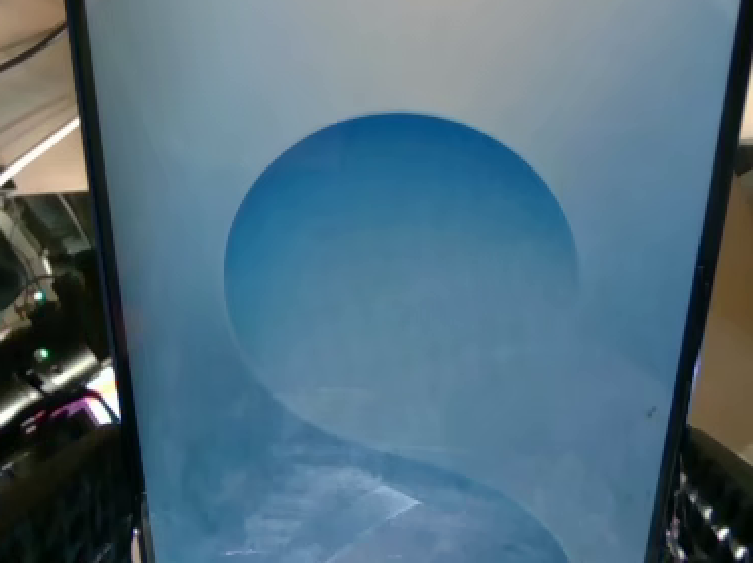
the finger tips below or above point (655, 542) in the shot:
above
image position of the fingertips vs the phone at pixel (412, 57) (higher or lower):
lower
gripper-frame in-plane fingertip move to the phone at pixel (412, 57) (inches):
0.1 right, 2.3 up
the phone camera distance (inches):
2.9
